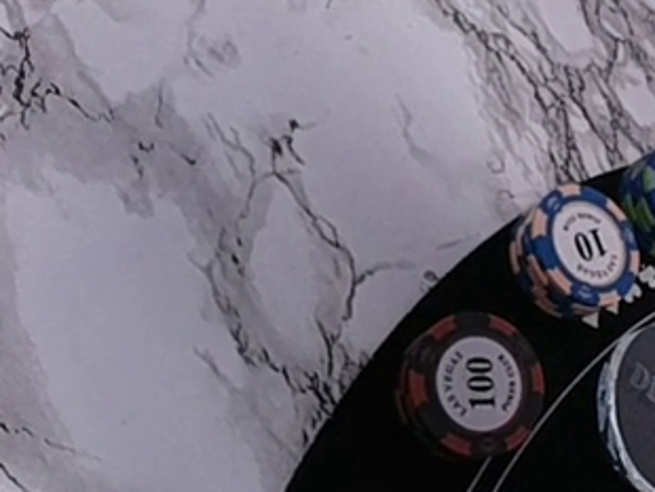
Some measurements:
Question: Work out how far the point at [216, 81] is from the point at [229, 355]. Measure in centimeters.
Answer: about 8.8 centimeters

